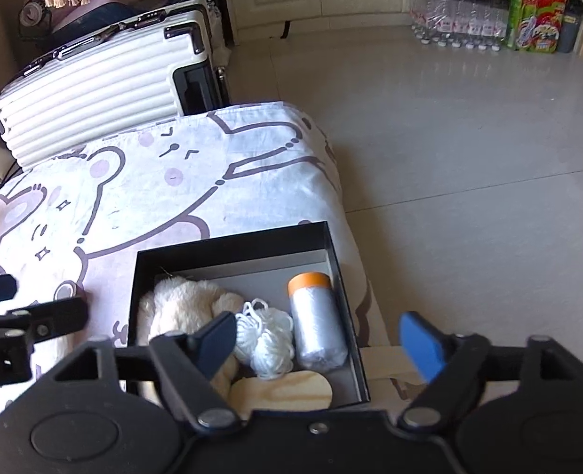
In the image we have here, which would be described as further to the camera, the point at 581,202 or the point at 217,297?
the point at 581,202

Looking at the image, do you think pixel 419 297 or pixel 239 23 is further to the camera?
pixel 239 23

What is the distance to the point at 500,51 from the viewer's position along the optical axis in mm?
1103

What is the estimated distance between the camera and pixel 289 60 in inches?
44.37

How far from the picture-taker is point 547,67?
1018 mm

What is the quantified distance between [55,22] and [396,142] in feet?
3.007

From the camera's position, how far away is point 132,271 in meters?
0.413

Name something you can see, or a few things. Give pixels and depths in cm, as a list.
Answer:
- black open box [230,250]: 35.6 cm
- white ribbed suitcase [98,88]: 53.4 cm
- cream fluffy toy [183,304]: 29.9 cm
- tiled floor [503,167]: 69.2 cm
- orange cap [308,281]: 33.1 cm

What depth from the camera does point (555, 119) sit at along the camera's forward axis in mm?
801

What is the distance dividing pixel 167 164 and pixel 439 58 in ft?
3.411

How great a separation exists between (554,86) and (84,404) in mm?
1443

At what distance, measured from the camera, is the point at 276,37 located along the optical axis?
1.283 m

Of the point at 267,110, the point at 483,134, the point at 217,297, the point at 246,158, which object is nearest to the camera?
the point at 217,297

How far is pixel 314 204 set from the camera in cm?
45.2

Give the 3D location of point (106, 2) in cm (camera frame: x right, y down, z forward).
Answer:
(-44.2, -53.2, 58.9)

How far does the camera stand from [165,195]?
0.491 metres

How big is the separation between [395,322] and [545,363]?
466mm

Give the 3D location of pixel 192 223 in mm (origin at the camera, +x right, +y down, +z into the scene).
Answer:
(-131, -17, 449)
